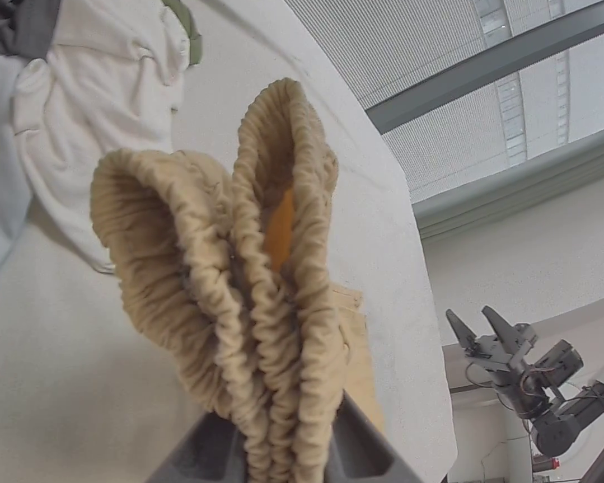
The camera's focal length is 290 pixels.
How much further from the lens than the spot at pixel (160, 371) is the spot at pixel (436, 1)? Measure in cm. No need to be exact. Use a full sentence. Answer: The front-to-back separation from the spot at pixel (160, 371) back to the spot at pixel (436, 1) is 76 cm.
